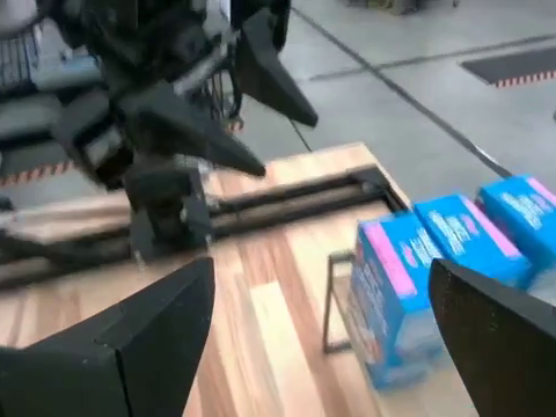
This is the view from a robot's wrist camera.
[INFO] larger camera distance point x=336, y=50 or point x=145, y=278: Point x=336, y=50.
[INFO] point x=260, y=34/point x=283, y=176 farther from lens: Point x=283, y=176.
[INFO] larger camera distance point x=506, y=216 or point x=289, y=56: Point x=289, y=56.
